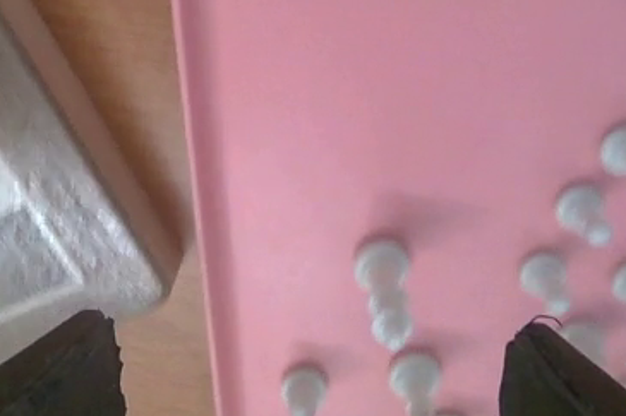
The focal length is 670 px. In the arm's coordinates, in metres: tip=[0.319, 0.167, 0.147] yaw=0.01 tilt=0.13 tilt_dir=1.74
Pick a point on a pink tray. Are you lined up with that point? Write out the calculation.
Pink tray: at (409, 86)
Where the gripper would land: (328, 92)
Offset right in the image ≈ 0.027 m
Offset up in the image ≈ 0.002 m
Image right, in the arm's axes = (cos(yaw), sin(yaw)) = (cos(0.01), sin(0.01)) = (1.000, 0.010)
Image up, in the arm's axes = (-sin(yaw), cos(yaw)) = (-0.010, 1.000)
Move = offset right × image right + offset up × image up = 0.027 × (1.000, 0.010) + 0.002 × (-0.010, 1.000) = (0.027, 0.002) m
Target = tip + move = (0.319, 0.167) + (0.027, 0.002) = (0.346, 0.169) m
Distance to move = √(0.027² + 0.002²) = 0.027 m
Lined up (within 0.02 m)? 0.027 ≥ 0.02, so no
